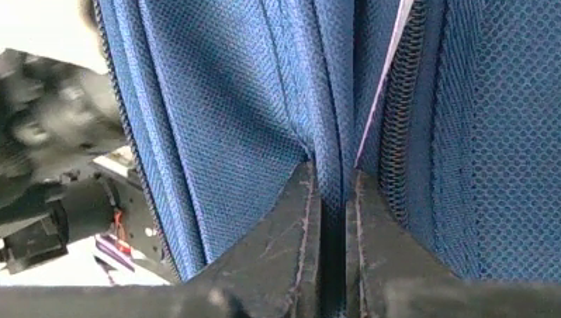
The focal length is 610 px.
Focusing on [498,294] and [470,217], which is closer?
[498,294]

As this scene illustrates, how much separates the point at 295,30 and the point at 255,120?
0.026 metres

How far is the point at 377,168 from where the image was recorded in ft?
0.459

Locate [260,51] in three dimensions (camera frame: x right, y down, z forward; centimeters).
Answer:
(-0.4, -2.4, 13.4)

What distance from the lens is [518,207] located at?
6.42 inches

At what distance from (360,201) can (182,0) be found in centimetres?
5.9

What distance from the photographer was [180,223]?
0.141m

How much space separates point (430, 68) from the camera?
14.9cm

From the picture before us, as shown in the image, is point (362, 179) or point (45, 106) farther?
point (45, 106)

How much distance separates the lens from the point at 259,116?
13.8cm

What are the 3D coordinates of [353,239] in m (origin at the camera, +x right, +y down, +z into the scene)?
(0.012, 0.013, 0.099)

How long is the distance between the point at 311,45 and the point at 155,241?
55.3cm

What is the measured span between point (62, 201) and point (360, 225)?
597 mm

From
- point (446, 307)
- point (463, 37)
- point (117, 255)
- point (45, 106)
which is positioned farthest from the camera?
point (117, 255)

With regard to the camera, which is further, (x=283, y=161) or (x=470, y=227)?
(x=470, y=227)

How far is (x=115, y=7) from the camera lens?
0.131 meters

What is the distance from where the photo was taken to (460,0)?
0.147m

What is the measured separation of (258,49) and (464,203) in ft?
0.233

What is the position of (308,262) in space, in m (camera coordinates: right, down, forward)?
(0.004, 0.015, 0.090)

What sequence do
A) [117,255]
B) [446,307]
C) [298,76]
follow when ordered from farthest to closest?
[117,255] > [298,76] > [446,307]

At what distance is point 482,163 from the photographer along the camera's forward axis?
0.159m

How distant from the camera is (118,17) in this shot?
0.132m

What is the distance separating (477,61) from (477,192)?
3.5 centimetres
